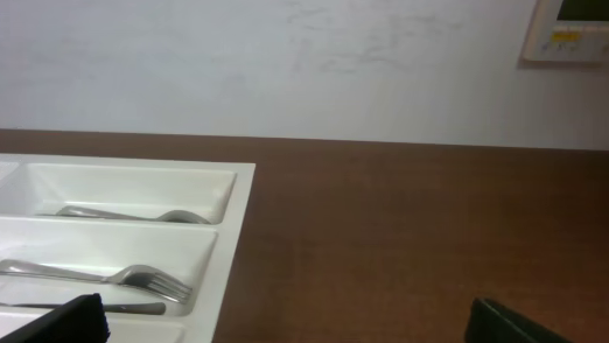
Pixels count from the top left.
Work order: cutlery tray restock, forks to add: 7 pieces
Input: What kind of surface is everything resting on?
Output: A dark brown tabletop
Input: quick q: the control panel near (595, 14) farther from cam than the spot at pixel (149, 161)?
Output: Yes.
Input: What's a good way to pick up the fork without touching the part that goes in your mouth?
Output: Hold it by the handle
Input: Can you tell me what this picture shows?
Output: A white cutlery tray holding a fork and other metal utensils sits at the left of a mostly bare brown table, with a pale wall behind it and dark gripper tips at the bottom edge.
Input: Depth to the spot at pixel (16, 14), please. (in cm) Roughly is fine. Reply in plain English.
Output: In camera coordinates, the spot at pixel (16, 14) has a depth of 53 cm.
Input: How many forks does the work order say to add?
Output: The work order says to add 7 forks.
